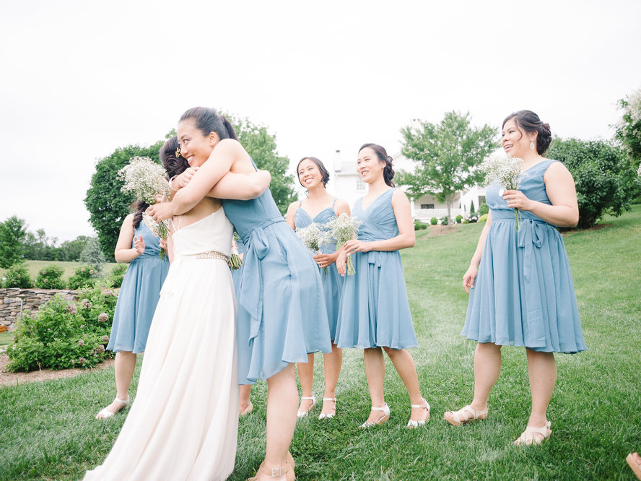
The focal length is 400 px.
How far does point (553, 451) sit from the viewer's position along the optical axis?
289cm

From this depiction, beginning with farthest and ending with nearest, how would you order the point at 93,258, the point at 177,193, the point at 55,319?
the point at 93,258
the point at 55,319
the point at 177,193

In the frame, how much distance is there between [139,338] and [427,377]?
3566 millimetres

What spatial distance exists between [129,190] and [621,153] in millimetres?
20130

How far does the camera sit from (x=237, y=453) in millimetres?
3098

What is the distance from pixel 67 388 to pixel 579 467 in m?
5.94

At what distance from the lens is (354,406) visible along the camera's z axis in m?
4.39

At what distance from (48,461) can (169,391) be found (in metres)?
1.55

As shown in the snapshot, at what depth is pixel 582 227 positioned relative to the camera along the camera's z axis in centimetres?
1941

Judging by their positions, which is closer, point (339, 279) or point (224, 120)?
point (224, 120)

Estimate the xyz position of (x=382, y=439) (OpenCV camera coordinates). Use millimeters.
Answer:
(516, 1641, 3290)

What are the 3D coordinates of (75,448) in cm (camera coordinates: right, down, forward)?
(-201, 170, 331)

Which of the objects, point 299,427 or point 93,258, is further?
point 93,258

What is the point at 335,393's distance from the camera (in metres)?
4.78

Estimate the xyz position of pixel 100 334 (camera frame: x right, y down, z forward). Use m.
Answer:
(-4.28, 1.83, 7.84)

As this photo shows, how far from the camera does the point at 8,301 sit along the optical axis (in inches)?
654

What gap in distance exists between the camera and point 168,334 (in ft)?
8.21

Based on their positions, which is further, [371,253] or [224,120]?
[371,253]

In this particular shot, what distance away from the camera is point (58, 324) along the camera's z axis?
283 inches

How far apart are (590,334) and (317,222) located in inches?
225

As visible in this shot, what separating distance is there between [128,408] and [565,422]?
14.4ft

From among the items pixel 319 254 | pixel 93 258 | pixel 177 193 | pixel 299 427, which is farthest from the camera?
pixel 93 258

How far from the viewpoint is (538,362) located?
3.14 metres
